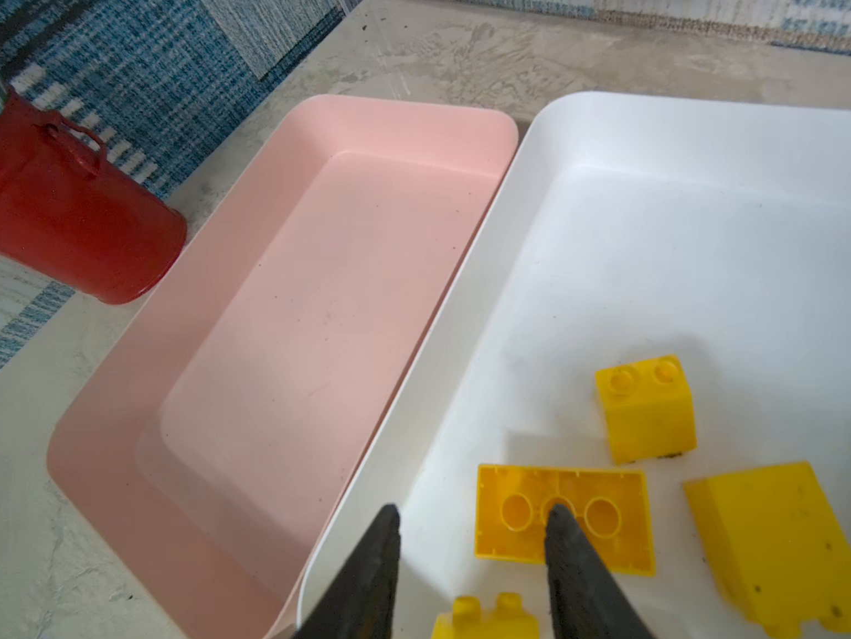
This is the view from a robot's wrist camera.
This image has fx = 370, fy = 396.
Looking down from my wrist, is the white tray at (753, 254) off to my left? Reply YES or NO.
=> NO
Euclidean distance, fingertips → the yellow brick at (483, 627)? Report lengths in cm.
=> 5.6cm
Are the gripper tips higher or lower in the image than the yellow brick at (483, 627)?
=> higher
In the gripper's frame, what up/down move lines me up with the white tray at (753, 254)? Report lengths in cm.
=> up: 3.3cm
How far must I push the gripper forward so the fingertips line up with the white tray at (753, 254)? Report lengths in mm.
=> 115mm
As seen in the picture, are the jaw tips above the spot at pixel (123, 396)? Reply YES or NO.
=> NO
